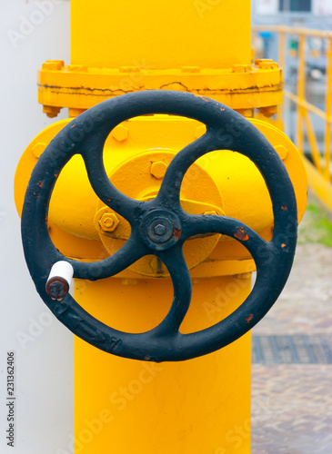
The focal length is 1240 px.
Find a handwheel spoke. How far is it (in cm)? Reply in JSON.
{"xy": [178, 292], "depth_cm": 178.4}
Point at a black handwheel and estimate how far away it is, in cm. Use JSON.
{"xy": [161, 223], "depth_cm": 176.2}
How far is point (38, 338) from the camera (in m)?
2.126
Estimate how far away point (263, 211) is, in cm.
184.8
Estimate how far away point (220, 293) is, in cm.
192.3
